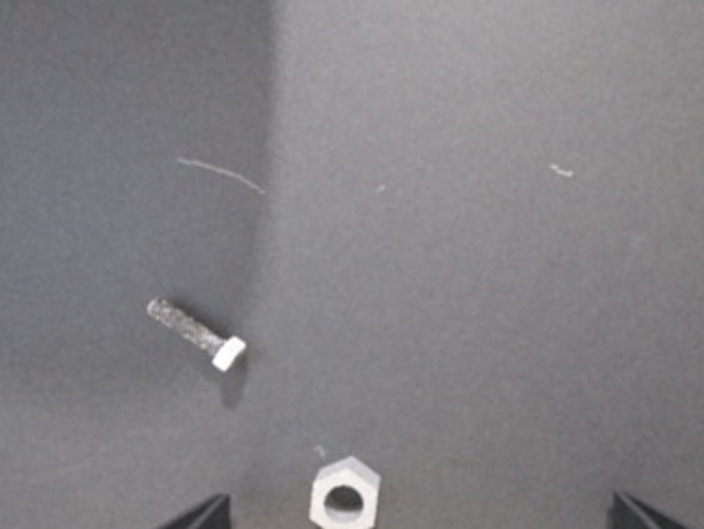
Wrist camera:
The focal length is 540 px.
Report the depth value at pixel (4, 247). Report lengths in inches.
4.9 in
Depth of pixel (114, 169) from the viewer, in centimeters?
12.0 cm
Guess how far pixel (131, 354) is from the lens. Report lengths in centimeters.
12.0 cm
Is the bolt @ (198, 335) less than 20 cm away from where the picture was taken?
Yes
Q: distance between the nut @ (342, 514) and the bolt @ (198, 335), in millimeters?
47 mm
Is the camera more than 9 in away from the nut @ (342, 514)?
No
